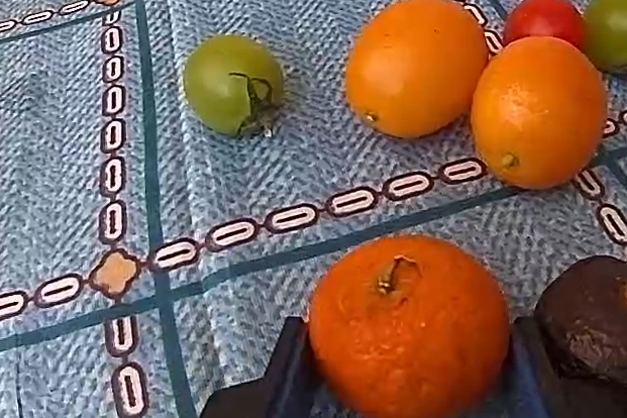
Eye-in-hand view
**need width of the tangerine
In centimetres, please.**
3.5cm

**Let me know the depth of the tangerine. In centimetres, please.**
10.0cm

